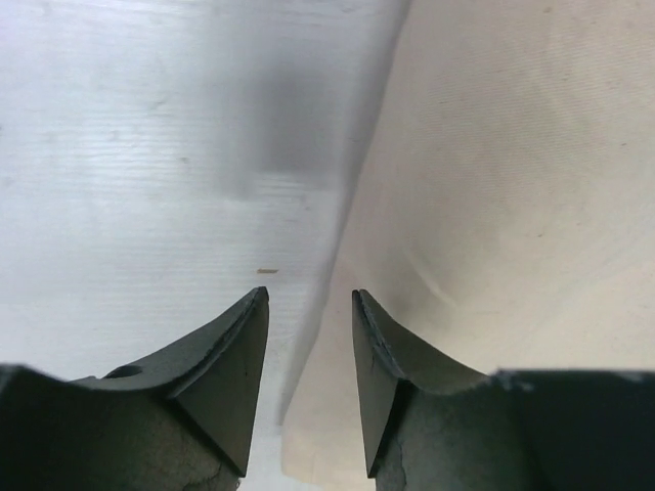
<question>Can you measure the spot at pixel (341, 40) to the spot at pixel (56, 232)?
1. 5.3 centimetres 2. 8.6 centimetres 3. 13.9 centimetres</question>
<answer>3. 13.9 centimetres</answer>
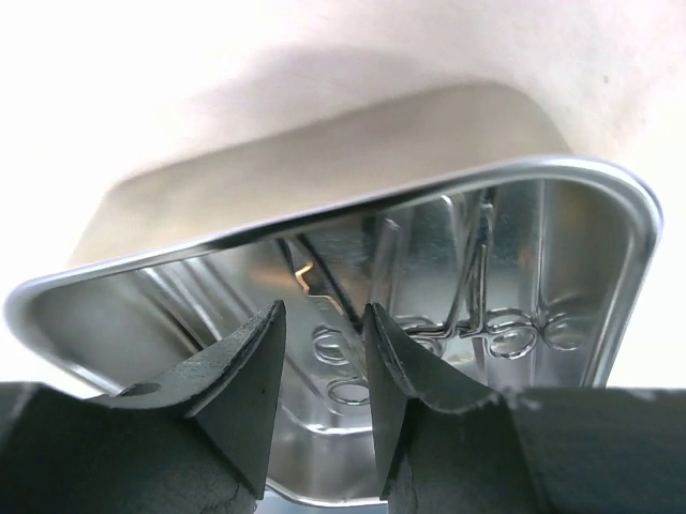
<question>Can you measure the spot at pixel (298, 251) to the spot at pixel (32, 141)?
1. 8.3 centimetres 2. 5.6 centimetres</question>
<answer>1. 8.3 centimetres</answer>
